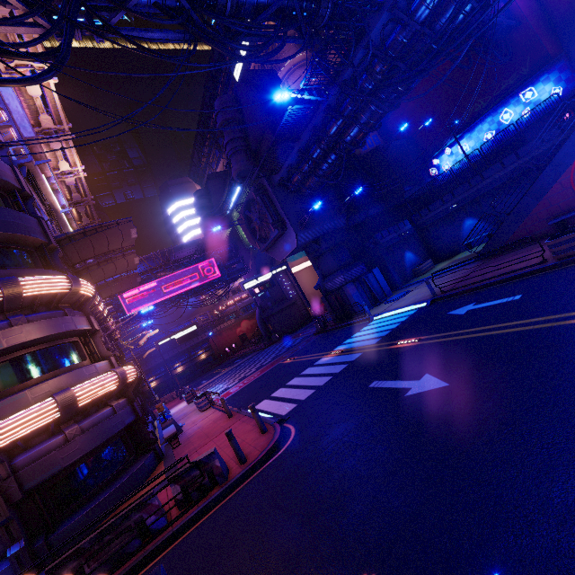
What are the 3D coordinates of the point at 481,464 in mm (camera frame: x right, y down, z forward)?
(3107, 2847, 4613)

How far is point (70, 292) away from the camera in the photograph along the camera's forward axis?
12648 millimetres

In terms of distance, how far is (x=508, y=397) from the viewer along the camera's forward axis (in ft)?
18.9

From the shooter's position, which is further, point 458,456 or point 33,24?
point 33,24

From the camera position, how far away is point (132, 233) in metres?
18.9

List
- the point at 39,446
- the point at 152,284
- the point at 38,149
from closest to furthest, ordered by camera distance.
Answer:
1. the point at 39,446
2. the point at 38,149
3. the point at 152,284

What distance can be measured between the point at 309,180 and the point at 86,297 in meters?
16.4

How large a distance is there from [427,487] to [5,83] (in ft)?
40.0

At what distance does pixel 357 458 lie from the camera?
6.41 meters

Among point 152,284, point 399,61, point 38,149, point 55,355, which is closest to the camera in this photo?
point 55,355

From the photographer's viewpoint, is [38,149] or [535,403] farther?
[38,149]

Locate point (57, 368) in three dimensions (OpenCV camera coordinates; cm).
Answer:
(-936, 331, 1172)

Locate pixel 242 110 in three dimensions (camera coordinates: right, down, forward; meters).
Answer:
(-4.61, -18.04, 29.23)

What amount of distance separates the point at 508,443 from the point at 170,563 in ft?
24.0

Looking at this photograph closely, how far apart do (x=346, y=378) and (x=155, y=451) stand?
31.3 ft

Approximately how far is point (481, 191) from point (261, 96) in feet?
77.1

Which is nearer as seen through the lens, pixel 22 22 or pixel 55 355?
pixel 22 22

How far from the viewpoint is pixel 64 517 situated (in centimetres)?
991

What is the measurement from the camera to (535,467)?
411cm

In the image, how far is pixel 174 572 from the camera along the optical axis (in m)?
5.98

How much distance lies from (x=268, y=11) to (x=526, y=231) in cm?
1715

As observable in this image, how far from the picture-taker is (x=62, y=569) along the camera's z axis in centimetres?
671

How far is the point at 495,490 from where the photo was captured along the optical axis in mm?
4094
